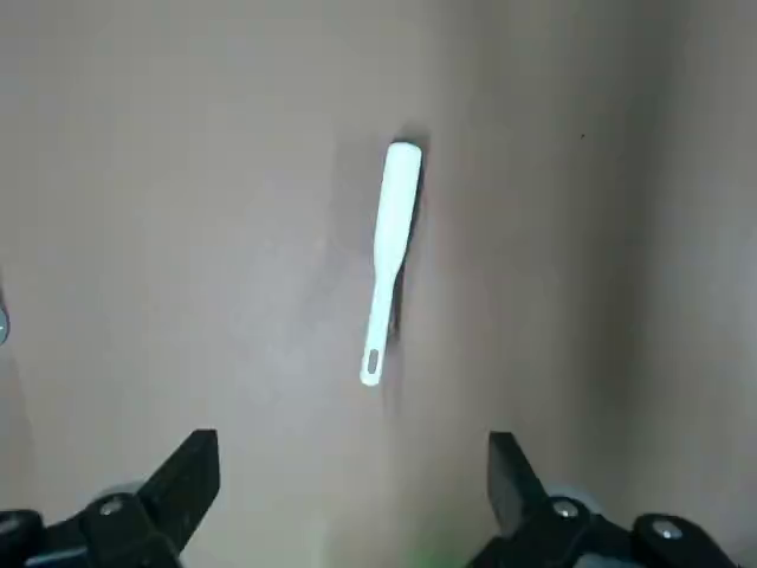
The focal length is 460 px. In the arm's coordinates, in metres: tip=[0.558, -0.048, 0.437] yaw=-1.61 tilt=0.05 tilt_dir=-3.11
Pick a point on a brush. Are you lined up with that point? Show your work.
Brush: at (389, 257)
Spot straight below the gripper: (377, 275)
Offset right in the image ≈ 0.013 m
Offset up in the image ≈ 0.022 m
Image right, in the arm's axes = (cos(yaw), sin(yaw)) = (cos(-1.61), sin(-1.61)) = (-0.039, -0.999)
Image up, in the arm's axes = (-sin(yaw), cos(yaw)) = (0.999, -0.039)
Move = offset right × image right + offset up × image up = 0.013 × (-0.039, -0.999) + 0.022 × (0.999, -0.039) = (0.021, -0.014) m
New position = tip + move = (0.558, -0.048) + (0.021, -0.014) = (0.579, -0.062) m
Length of the move = √(0.021² + (-0.014)²) = 0.025 m
Lined up (within 0.02 m)? 0.025 ≥ 0.02, so no
